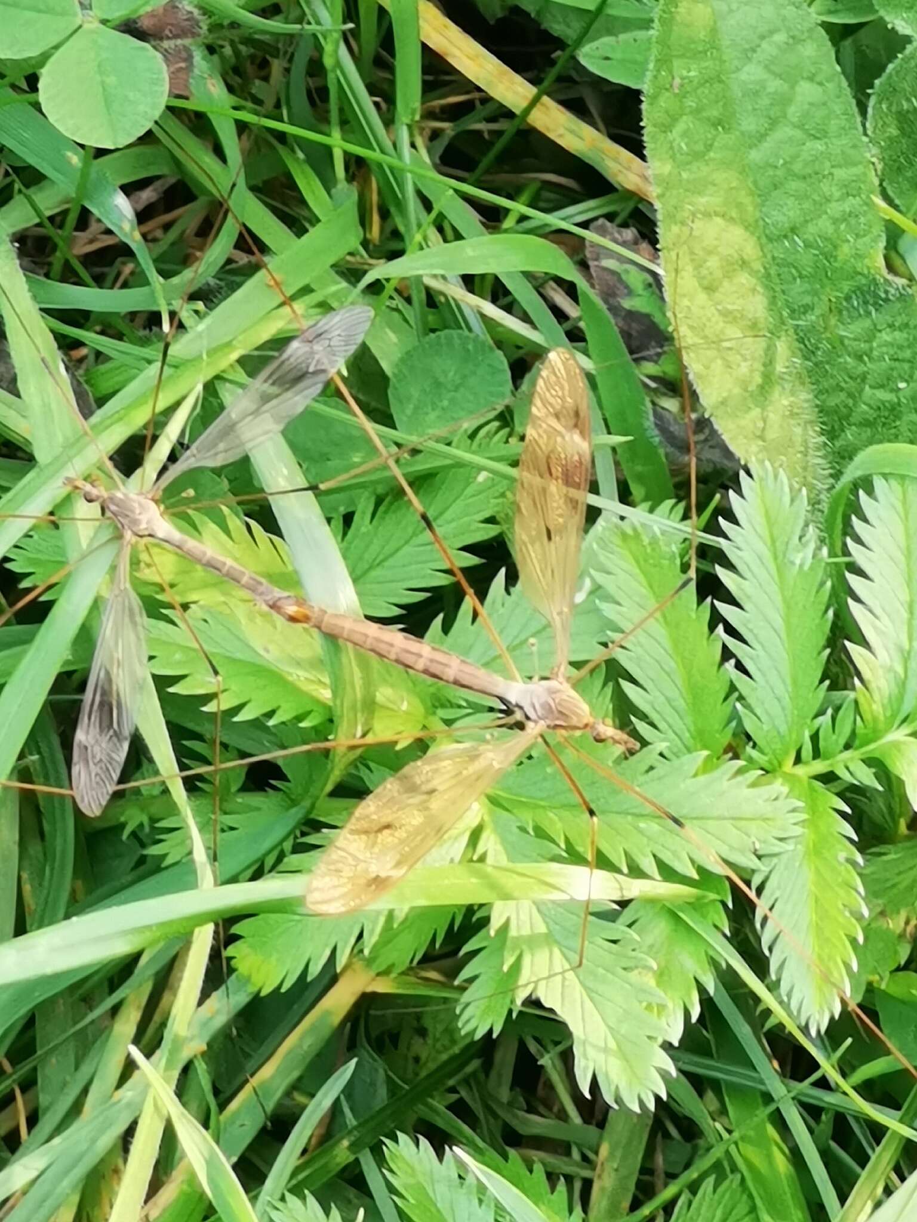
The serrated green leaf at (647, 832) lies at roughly 4.1 inches from the camera.
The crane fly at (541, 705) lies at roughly 4.3 inches from the camera.
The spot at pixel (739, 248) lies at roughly 4.5 inches from the camera.
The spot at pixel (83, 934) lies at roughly 4.0 inches from the camera.
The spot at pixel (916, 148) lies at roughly 4.7 inches from the camera.
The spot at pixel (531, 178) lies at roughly 5.2 inches from the camera.
